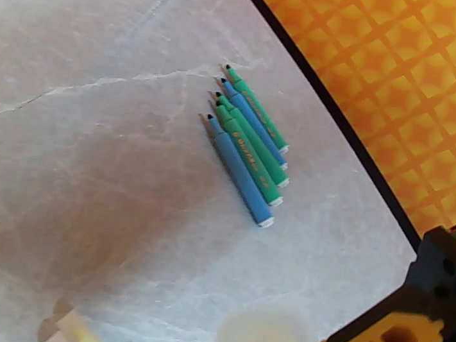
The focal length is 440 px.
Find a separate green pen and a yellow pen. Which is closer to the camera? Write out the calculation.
Separate green pen: at (266, 156), depth ≈ 44.9 cm
Yellow pen: at (70, 321), depth ≈ 21.9 cm
Compare the depths: 21.9 < 44.9
Closer to the camera: yellow pen
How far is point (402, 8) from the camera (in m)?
0.661
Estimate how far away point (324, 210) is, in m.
0.519
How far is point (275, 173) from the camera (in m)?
0.450
